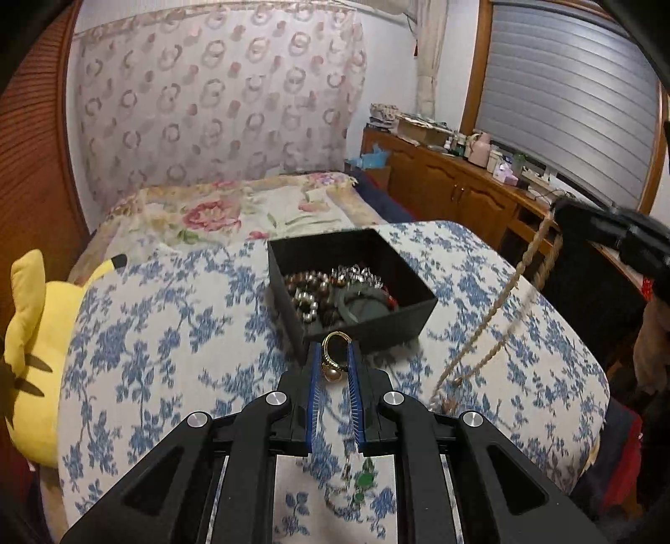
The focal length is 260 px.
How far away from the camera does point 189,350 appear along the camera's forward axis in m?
0.211

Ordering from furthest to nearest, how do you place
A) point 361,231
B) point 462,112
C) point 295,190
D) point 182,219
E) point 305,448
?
point 462,112 > point 295,190 > point 182,219 > point 361,231 > point 305,448

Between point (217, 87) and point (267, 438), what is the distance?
2.066m

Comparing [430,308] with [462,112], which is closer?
[430,308]

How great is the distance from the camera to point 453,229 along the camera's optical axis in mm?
473

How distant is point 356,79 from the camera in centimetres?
163.1

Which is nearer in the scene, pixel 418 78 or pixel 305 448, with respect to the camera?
pixel 305 448

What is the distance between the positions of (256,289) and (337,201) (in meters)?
0.977

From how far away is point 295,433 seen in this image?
0.218 ft

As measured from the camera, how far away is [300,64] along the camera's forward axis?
1.403 m

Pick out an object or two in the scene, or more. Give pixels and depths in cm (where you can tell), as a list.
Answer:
- pearl necklace (494, 309)
- black box (368, 330): 20.3 cm
- green pendant (362, 481): 14.6 cm
- gold ring (333, 355)
- blue flower cloth (167, 334): 21.8 cm

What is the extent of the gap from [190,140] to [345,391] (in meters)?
2.008

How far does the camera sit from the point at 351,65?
5.027 ft

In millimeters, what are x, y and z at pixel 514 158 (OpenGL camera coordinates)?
(1173, 823, -1224)

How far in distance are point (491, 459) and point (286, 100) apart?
7.080 feet

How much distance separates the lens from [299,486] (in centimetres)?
14.0

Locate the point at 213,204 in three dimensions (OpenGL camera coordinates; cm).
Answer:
(-54.9, 36.3, -103.5)

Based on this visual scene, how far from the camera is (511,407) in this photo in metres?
0.197
